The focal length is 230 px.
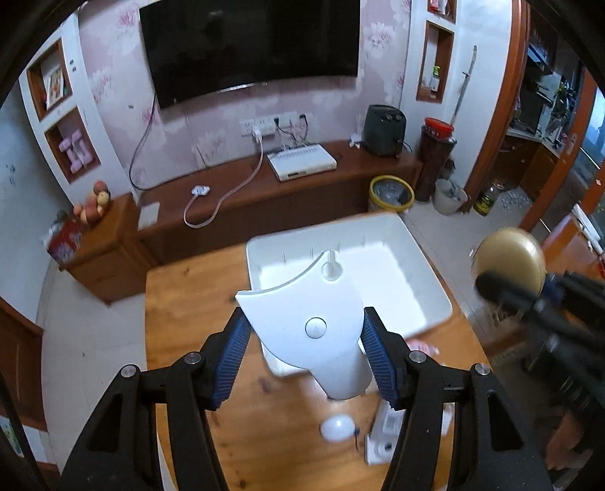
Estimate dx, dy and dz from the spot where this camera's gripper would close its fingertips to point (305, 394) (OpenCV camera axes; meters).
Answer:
(0.004, 0.189, 0.187)

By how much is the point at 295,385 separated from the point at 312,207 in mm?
1034

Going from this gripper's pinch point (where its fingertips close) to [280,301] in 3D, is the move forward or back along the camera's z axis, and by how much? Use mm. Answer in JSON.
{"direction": "back", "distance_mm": 34}

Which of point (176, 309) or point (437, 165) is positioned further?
point (437, 165)

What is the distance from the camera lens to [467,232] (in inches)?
54.08

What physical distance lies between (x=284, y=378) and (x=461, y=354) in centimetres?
32.8

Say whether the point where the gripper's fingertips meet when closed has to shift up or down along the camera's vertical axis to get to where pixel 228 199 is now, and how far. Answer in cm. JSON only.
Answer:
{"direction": "up", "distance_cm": 28.6}

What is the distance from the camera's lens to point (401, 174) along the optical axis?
4.108ft

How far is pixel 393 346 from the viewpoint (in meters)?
0.082

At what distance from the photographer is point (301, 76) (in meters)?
0.939

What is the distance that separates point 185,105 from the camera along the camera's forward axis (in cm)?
89.3

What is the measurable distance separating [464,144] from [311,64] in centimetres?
116.4

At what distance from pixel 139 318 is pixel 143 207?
618mm

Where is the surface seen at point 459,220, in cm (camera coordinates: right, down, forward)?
(117.5, -24.4, 144.8)

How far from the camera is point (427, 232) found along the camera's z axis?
1.373m

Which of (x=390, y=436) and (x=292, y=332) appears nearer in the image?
(x=292, y=332)

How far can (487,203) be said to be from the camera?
4.555ft

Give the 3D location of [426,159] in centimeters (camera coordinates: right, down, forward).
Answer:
(79.8, -60.1, 127.2)

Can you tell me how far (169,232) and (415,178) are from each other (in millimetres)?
1474

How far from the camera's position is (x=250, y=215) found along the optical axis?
1.136 meters

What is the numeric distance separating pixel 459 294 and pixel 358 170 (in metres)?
0.911

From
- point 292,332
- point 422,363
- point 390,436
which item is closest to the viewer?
point 422,363

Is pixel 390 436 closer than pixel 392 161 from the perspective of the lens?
Yes

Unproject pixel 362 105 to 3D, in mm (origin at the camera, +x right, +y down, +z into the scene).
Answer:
(374, -926, 1225)

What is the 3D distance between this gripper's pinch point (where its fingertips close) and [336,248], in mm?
358

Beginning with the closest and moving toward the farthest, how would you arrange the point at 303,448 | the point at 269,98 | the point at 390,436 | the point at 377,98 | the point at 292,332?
the point at 292,332 < the point at 390,436 < the point at 303,448 < the point at 269,98 < the point at 377,98

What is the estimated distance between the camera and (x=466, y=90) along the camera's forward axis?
982 millimetres
